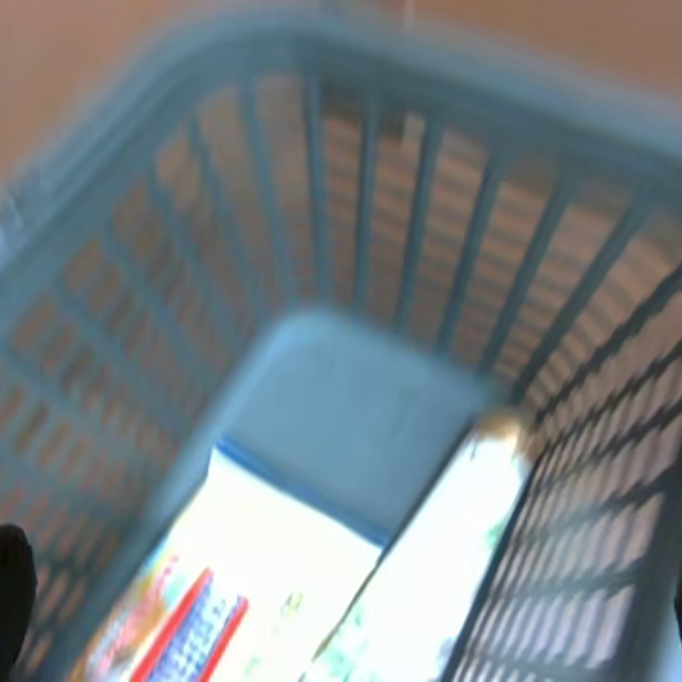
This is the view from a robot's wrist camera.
Does reaching the grey basket at (x=362, y=233) mean moving the hand left or right?
1. left 2. right
2
Going 0.1 m along the direction the fingers point: short of the grey basket at (x=362, y=233) still?
1. Yes 2. No
1
